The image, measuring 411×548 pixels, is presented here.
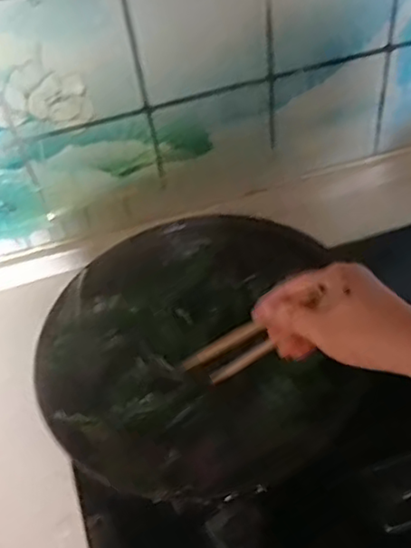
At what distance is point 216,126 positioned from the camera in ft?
2.651

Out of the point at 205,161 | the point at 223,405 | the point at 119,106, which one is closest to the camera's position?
the point at 223,405

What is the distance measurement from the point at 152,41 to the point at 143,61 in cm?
2.2

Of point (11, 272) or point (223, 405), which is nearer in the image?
point (223, 405)

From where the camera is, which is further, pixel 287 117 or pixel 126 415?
pixel 287 117

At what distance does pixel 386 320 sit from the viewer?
39.9cm

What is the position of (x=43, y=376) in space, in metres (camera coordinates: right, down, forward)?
(-0.151, 0.098, 0.588)

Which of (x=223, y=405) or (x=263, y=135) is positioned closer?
(x=223, y=405)

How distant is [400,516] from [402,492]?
1.00 inches

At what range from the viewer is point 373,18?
76.7cm

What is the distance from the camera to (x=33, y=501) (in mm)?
645

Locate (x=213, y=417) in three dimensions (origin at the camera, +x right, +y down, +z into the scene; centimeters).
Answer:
(0.7, 13.2, 56.4)

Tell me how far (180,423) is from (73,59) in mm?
394

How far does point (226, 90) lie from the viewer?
2.568ft

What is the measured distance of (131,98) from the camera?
0.755 metres

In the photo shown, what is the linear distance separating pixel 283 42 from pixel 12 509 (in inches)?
23.42

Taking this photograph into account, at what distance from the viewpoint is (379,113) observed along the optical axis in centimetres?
86.3

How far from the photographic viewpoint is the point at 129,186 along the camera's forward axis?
2.707ft

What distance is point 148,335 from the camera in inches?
24.67

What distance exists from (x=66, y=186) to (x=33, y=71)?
0.146 m

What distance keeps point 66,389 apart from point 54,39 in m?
0.350

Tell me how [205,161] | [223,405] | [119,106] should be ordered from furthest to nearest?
[205,161] → [119,106] → [223,405]

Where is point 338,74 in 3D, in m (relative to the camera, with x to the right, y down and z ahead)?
(0.161, -0.232, 0.803)
